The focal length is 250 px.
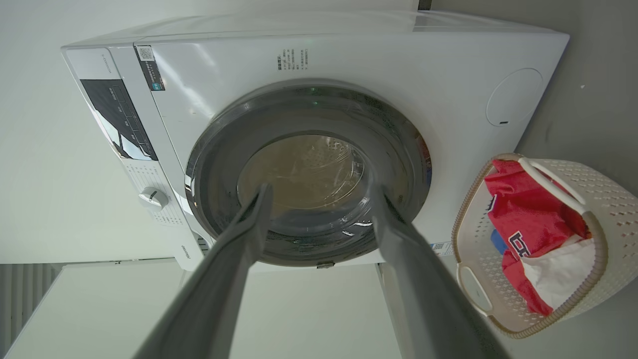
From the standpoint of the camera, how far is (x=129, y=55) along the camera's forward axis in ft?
1.174

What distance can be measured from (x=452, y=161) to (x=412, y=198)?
119 mm

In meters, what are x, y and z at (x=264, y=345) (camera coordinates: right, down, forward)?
(-0.253, 0.837, 1.211)

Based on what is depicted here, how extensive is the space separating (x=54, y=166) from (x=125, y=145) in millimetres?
1105

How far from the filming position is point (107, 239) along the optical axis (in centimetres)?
149.8

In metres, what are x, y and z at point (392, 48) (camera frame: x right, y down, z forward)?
(0.118, -0.199, 0.382)

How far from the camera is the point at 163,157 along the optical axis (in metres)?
0.469

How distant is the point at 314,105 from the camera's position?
0.380m

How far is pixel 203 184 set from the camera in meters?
0.463

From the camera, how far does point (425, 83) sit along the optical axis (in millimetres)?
421

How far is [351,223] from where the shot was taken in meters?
0.634

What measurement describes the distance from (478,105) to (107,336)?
6.287 feet

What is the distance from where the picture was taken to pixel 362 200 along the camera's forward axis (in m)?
0.616

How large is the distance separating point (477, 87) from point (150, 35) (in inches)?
21.61

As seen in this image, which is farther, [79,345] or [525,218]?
[79,345]

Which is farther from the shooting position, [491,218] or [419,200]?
[419,200]

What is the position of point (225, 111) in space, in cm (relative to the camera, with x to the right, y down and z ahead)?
(-13.8, -10.0, 37.7)

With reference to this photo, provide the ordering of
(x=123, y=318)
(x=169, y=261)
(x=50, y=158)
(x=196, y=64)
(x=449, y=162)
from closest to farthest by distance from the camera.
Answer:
1. (x=196, y=64)
2. (x=449, y=162)
3. (x=50, y=158)
4. (x=123, y=318)
5. (x=169, y=261)

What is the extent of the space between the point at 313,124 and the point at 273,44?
13.2 cm

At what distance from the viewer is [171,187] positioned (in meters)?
0.517

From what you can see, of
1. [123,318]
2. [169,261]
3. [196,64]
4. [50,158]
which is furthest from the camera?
[169,261]

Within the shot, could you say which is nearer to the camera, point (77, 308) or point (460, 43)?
point (460, 43)

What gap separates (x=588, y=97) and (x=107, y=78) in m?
0.803
